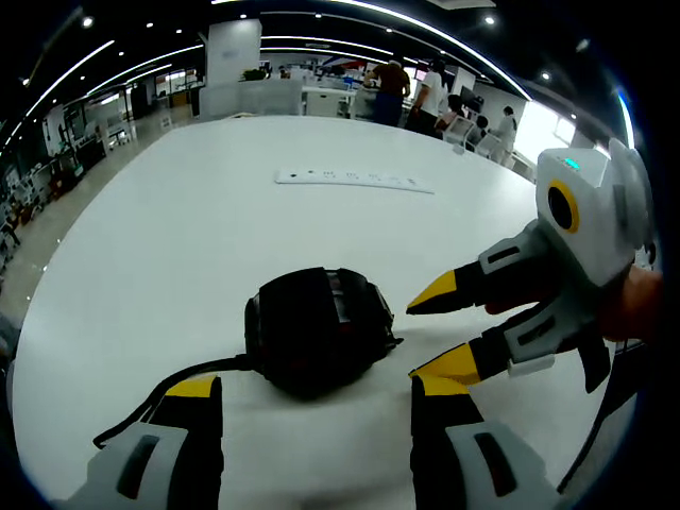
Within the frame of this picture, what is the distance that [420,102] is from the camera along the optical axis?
2.05 meters

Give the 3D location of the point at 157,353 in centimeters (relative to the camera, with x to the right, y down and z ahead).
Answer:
(-14.6, 7.3, 14.6)

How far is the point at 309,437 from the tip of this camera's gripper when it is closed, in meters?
0.06

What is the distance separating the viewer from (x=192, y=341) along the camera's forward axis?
161mm

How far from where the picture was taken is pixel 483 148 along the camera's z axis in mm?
2551

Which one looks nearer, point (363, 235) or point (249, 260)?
point (249, 260)

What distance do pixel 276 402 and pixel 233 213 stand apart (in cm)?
23.5

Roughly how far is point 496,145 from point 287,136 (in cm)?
391.4

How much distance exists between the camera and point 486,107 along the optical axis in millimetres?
2572

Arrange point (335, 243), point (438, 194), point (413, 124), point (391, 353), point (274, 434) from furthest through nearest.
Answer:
point (413, 124) → point (438, 194) → point (335, 243) → point (391, 353) → point (274, 434)

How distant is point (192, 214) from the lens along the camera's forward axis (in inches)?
10.57

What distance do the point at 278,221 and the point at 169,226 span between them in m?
0.15

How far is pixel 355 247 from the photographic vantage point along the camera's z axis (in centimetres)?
25.9

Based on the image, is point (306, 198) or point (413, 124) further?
point (413, 124)

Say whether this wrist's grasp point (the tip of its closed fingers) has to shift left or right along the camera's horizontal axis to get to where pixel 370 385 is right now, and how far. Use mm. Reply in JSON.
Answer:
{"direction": "right", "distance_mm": 31}

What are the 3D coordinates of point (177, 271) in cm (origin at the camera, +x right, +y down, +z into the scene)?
(-15.9, 0.2, 20.5)

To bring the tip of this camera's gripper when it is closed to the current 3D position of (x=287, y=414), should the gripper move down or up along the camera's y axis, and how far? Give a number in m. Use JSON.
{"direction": "down", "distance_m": 0.046}

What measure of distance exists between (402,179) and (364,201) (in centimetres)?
14.9

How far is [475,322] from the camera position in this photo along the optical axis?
0.21 metres

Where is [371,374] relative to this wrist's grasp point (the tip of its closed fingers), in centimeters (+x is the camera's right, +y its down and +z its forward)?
(3.2, 2.6, 4.9)

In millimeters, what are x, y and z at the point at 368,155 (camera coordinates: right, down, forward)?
(99, -269, 481)

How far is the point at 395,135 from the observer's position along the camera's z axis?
70.4cm

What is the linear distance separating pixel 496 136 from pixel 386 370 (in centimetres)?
418.2

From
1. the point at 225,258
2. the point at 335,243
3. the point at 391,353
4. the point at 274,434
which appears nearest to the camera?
the point at 274,434

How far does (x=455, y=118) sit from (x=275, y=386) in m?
3.44

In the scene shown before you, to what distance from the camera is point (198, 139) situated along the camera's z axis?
0.49 metres

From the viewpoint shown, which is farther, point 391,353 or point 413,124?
point 413,124
